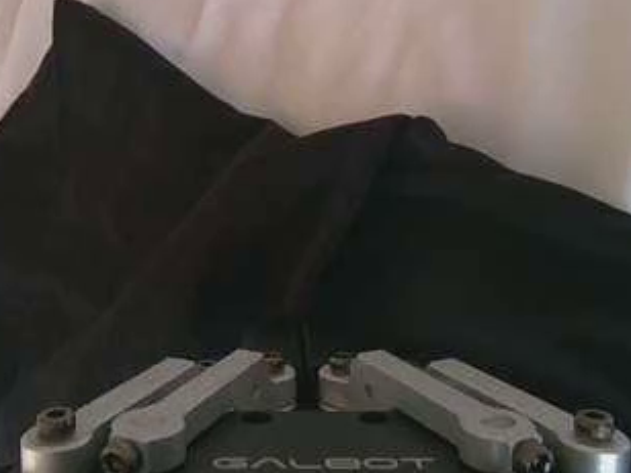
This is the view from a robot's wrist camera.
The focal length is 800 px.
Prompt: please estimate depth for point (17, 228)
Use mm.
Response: 343 mm

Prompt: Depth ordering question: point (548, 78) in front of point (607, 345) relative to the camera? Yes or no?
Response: no

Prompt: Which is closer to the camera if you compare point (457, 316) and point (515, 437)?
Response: point (515, 437)

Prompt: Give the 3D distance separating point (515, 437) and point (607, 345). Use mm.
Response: 59 mm

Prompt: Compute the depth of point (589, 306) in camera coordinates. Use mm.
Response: 180 mm

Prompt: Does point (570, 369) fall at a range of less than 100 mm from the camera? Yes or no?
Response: no

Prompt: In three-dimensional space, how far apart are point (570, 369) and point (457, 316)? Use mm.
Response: 30 mm

